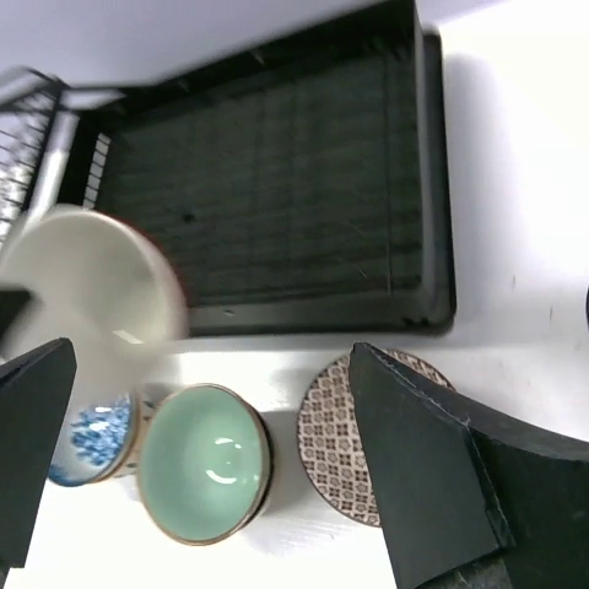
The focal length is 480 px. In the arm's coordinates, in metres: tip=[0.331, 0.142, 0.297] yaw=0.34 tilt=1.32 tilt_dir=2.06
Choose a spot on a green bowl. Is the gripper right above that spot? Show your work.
Green bowl: at (204, 471)
Spot straight below the gripper: (408, 442)
Offset right in the image ≈ -0.162 m
Offset up in the image ≈ -0.020 m
Image right, in the arm's axes = (cos(yaw), sin(yaw)) = (cos(0.34), sin(0.34)) = (0.943, 0.333)
Image up, in the arm's axes = (-sin(yaw), cos(yaw)) = (-0.333, 0.943)
Move = offset right × image right + offset up × image up = -0.162 × (0.943, 0.333) + (-0.020) × (-0.333, 0.943) = (-0.146, -0.073) m
Goal = tip + move = (0.331, 0.142) + (-0.146, -0.073) = (0.185, 0.069) m
Length of the move = √((-0.146)² + (-0.073)²) = 0.163 m
Lined up (within 0.02 m)? 0.163 ≥ 0.02, so no
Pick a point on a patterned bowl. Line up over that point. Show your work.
Patterned bowl: at (100, 441)
Spot straight below the gripper: (408, 442)
Offset right in the image ≈ -0.299 m
Offset up in the image ≈ 0.012 m
Image right, in the arm's axes = (cos(yaw), sin(yaw)) = (cos(0.34), sin(0.34)) = (0.943, 0.333)
Image up, in the arm's axes = (-sin(yaw), cos(yaw)) = (-0.333, 0.943)
Move = offset right × image right + offset up × image up = -0.299 × (0.943, 0.333) + 0.012 × (-0.333, 0.943) = (-0.286, -0.088) m
Goal = tip + move = (0.331, 0.142) + (-0.286, -0.088) = (0.045, 0.054) m
Length of the move = √((-0.286)² + (-0.088)²) = 0.299 m
Lined up already (within 0.02 m)? 0.299 ≥ 0.02, so no
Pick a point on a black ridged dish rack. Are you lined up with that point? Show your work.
Black ridged dish rack: at (282, 166)
Spot straight below the gripper: (408, 442)
Offset right in the image ≈ -0.084 m
Offset up in the image ≈ 0.281 m
Image right, in the arm's axes = (cos(yaw), sin(yaw)) = (cos(0.34), sin(0.34)) = (0.943, 0.333)
Image up, in the arm's axes = (-sin(yaw), cos(yaw)) = (-0.333, 0.943)
Move = offset right × image right + offset up × image up = -0.084 × (0.943, 0.333) + 0.281 × (-0.333, 0.943) = (-0.173, 0.237) m
Goal = tip + move = (0.331, 0.142) + (-0.173, 0.237) = (0.158, 0.379) m
Length of the move = √((-0.173)² + 0.237²) = 0.293 m
Lined up (within 0.02 m)? 0.293 ≥ 0.02, so no
